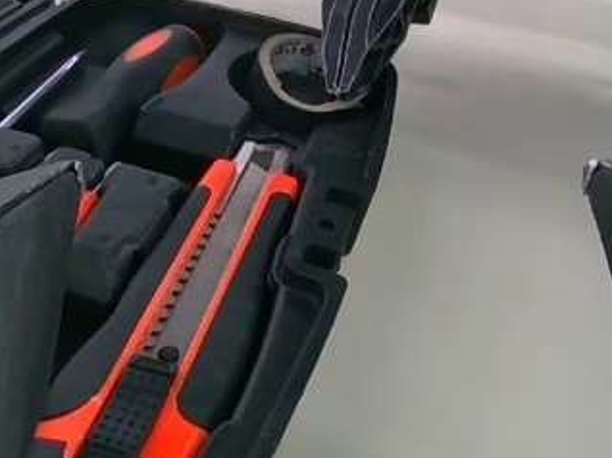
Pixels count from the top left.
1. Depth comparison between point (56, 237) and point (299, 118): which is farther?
point (299, 118)
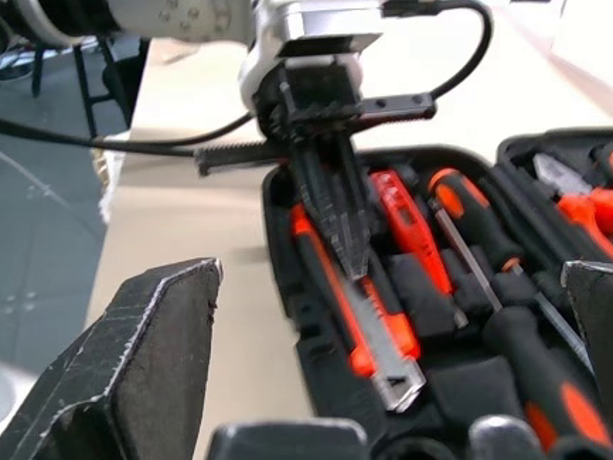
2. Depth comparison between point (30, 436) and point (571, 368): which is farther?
point (571, 368)
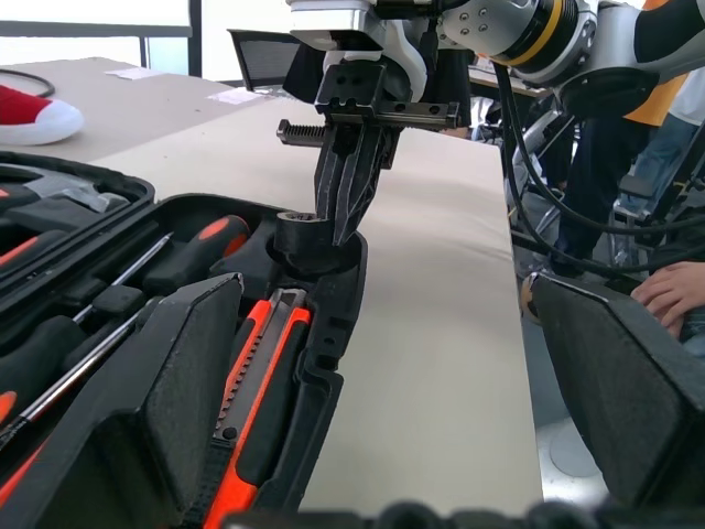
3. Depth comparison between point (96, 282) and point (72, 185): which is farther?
point (72, 185)
